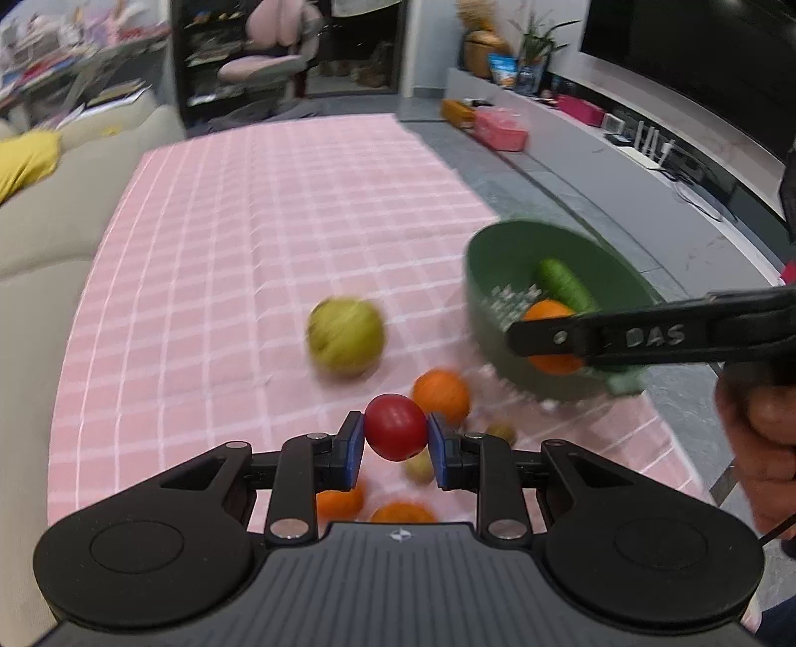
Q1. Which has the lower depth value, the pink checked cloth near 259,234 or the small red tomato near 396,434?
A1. small red tomato

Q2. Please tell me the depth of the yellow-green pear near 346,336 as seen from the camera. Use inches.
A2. 10.6

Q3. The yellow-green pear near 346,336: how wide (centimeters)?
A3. 6.2

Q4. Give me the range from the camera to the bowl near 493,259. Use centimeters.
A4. 35.7

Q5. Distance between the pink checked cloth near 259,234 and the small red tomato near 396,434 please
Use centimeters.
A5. 37.5

